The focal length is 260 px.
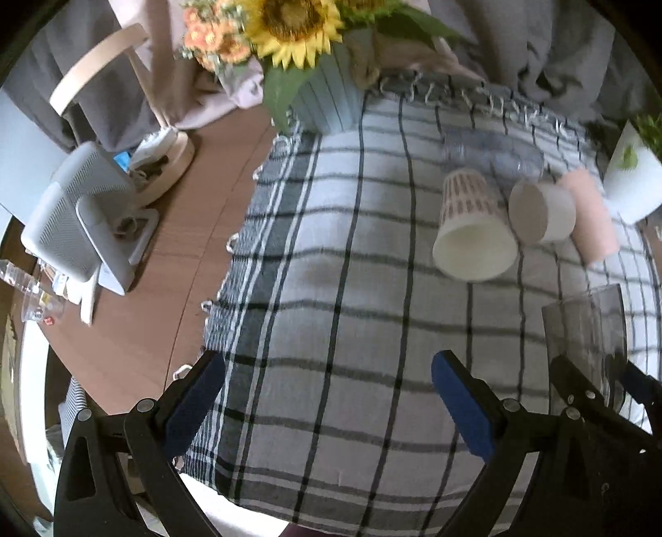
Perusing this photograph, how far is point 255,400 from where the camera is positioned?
8.02 inches

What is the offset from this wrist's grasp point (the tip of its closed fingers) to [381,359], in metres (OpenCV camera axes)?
(0.045, 0.031, 0.072)

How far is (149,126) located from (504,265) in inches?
29.15

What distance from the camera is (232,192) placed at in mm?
316

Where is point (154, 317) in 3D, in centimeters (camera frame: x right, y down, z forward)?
(-21.7, 4.7, 26.1)

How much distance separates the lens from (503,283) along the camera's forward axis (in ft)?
0.68

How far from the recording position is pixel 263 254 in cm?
25.9

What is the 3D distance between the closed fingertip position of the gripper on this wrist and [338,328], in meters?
0.09

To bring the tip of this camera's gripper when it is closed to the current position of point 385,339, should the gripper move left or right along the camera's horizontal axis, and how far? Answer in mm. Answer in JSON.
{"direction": "right", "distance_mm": 49}

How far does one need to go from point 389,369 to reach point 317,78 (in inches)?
12.46

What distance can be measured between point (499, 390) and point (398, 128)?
35.1 cm

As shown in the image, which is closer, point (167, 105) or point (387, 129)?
point (387, 129)

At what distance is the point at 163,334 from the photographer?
25.0 cm

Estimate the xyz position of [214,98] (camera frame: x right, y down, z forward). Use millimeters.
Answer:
(-247, -397, 408)

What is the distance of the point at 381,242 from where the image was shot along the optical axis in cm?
24.2

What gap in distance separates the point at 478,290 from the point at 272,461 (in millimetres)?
244

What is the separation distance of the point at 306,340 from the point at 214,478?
0.18 meters

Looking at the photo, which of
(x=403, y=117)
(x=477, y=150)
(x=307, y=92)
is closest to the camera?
(x=477, y=150)

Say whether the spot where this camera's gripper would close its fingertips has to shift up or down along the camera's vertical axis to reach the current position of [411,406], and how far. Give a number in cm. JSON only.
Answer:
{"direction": "down", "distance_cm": 6.9}

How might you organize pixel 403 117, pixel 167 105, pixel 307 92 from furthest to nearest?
pixel 167 105, pixel 403 117, pixel 307 92

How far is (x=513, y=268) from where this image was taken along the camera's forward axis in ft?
0.69

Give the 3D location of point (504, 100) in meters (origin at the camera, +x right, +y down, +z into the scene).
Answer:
(0.306, -0.313, 0.277)

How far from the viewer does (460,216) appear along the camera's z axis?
6.73 inches

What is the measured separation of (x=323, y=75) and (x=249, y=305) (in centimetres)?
27.1

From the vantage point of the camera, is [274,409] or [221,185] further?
[221,185]

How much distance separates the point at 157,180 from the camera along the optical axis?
325 mm

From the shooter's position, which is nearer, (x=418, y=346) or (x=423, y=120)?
(x=418, y=346)
